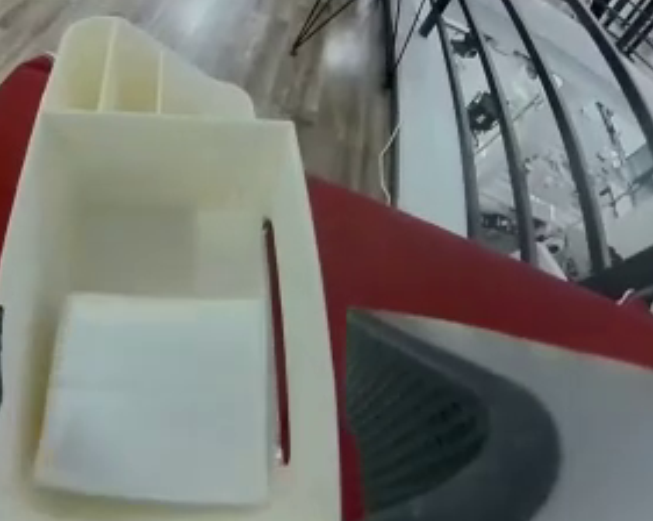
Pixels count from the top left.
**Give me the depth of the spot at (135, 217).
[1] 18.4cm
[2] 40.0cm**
[1] 18.4cm

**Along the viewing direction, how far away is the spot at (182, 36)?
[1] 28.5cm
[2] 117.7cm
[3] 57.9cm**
[2] 117.7cm

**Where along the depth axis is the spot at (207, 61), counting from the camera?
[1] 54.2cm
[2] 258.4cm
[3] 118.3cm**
[3] 118.3cm

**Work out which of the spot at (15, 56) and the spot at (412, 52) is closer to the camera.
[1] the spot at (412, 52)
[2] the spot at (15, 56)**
[2] the spot at (15, 56)

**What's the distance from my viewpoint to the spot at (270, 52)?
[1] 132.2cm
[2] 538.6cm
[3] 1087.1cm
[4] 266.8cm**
[1] 132.2cm

